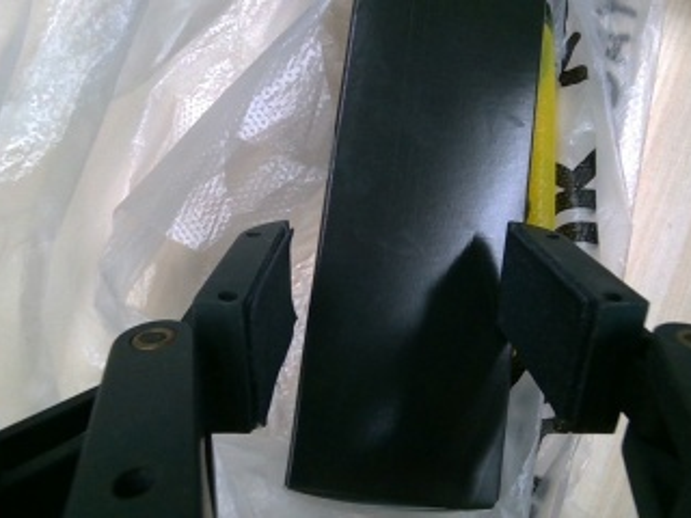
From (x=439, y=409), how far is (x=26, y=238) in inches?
5.67

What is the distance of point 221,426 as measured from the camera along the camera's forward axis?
0.276ft

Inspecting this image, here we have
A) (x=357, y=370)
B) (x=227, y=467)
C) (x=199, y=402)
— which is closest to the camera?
(x=199, y=402)

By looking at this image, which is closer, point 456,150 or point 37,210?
point 456,150

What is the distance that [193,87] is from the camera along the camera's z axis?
16.3cm

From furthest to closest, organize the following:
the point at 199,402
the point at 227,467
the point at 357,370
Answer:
the point at 227,467 → the point at 357,370 → the point at 199,402

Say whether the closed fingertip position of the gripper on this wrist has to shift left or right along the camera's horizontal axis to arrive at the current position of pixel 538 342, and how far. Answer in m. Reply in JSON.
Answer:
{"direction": "right", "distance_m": 0.021}

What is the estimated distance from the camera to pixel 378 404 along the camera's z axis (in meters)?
0.098

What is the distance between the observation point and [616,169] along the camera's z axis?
13.2cm

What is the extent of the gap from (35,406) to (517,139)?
0.542ft

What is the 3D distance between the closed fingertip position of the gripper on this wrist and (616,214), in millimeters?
66

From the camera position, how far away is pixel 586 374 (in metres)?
0.074

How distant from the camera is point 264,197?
0.161 m

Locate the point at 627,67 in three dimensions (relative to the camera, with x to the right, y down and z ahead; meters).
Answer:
(0.105, -0.071, 0.168)

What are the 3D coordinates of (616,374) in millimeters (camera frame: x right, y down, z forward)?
(44, 19, 74)

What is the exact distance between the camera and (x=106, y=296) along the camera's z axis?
15.7 centimetres

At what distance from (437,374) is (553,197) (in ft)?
0.203

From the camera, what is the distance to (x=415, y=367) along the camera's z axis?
0.098 meters

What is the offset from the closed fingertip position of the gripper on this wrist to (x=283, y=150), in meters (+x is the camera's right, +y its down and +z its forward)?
(-0.036, -0.039, 0.051)

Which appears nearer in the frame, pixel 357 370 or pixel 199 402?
pixel 199 402

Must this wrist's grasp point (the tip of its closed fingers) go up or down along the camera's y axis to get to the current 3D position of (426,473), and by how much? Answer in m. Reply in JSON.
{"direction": "down", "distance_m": 0.042}

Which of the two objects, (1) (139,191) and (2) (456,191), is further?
(1) (139,191)

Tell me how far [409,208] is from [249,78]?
92 mm

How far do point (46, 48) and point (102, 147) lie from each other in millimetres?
40

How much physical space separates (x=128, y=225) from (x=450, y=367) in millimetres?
117

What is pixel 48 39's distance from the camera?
0.164 metres

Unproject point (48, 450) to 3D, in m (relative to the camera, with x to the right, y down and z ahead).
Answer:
(-0.044, 0.029, 0.071)
